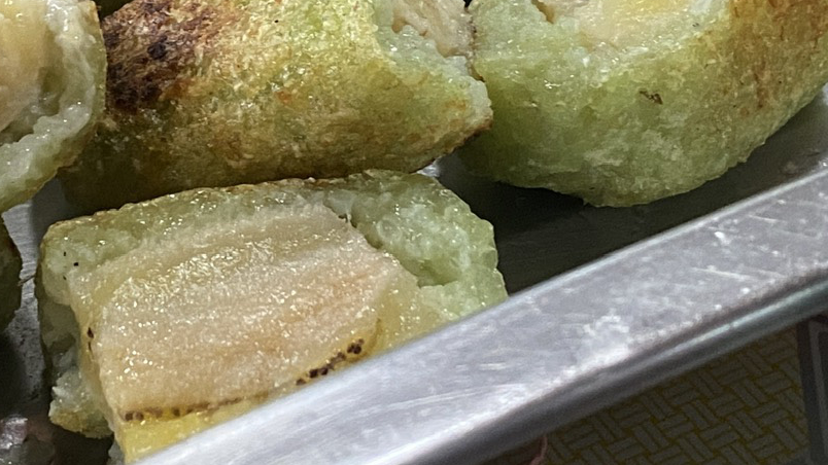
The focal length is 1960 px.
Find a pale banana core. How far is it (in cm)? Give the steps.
Pixel: (234, 317)
Edge pixels: (83, 364), (400, 264)
Apparent span = sqrt((400 - 83)**2 + (364 - 264)**2) = 332 px
True span ~ 3.5 cm
Distance = focal length * true span / apparent span = 1960 * 3.5 / 332 = 20.7 cm
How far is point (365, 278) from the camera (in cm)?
20.9
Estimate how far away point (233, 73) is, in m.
0.226
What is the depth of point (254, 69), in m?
0.225
